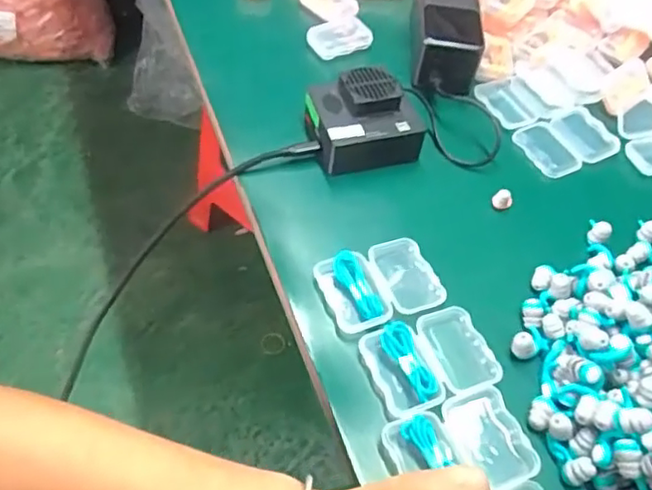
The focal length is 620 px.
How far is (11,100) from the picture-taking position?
1.569 metres

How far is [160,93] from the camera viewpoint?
1570 mm

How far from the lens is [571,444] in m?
0.350

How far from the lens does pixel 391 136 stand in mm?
457

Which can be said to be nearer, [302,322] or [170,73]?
[302,322]

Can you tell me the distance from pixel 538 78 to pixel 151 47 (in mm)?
1233

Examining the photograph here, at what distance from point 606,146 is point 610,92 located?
6.5cm

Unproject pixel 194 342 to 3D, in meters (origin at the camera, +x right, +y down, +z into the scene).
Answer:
(-0.255, 0.188, 1.193)

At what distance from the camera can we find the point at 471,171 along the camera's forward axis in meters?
0.485

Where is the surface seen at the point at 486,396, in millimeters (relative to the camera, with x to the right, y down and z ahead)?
(95, 90, 368)

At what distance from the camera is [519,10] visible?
58.5 cm

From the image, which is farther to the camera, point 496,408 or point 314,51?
point 314,51

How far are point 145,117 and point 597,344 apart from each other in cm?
136.3

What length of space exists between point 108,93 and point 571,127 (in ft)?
4.398

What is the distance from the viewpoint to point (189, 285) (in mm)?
1247

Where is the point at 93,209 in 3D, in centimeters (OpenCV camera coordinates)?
(-50.0, -7.6, 132.4)

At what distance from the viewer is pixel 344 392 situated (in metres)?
0.364

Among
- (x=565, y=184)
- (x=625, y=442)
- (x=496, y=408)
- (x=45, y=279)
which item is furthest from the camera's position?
(x=45, y=279)

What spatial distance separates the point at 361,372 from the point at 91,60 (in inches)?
59.28

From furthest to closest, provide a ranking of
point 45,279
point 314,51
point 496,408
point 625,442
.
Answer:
point 45,279 → point 314,51 → point 496,408 → point 625,442

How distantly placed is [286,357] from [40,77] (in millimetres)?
1046

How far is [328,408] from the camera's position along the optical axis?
0.361 meters
